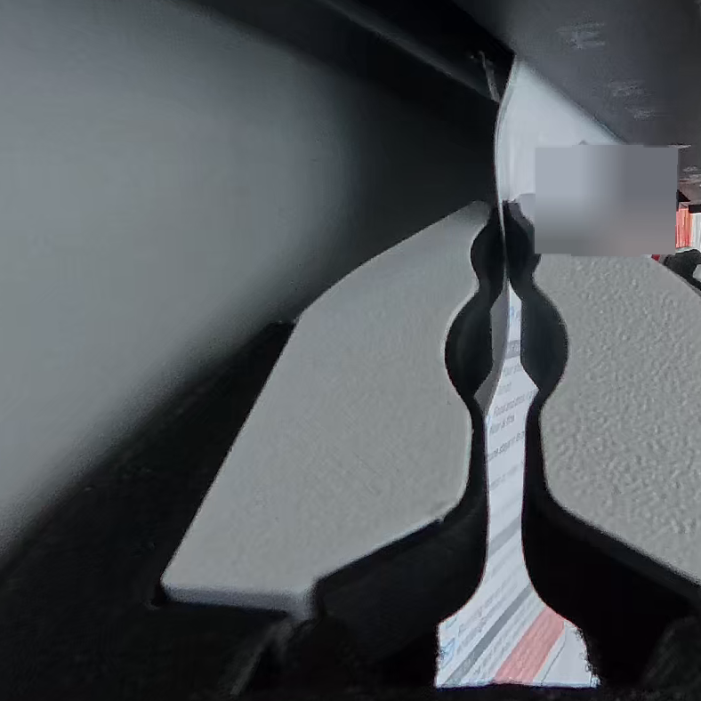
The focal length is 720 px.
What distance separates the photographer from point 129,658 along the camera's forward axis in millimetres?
68

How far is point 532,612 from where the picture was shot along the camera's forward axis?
244 millimetres

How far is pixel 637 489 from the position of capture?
7.0cm

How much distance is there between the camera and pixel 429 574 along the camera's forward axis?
0.07 meters

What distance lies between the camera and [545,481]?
7.3cm

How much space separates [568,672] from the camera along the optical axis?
287 millimetres

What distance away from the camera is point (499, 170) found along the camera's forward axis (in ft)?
0.37

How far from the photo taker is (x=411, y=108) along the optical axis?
0.14 m

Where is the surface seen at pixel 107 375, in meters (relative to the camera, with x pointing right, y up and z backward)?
(-0.026, -0.002, -0.093)

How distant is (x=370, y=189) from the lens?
13.6 centimetres

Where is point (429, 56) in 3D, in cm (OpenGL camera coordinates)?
(1.0, 3.7, -8.6)

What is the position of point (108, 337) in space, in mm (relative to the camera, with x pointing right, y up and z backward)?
(-26, 3, -93)
